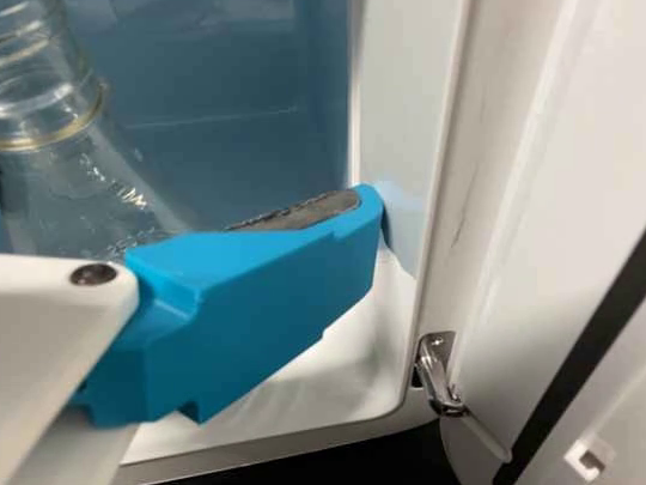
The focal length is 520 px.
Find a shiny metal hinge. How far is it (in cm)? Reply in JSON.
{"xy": [434, 347], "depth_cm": 16.7}
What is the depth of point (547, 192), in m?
0.10
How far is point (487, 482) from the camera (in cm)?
17.6
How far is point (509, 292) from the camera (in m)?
0.12
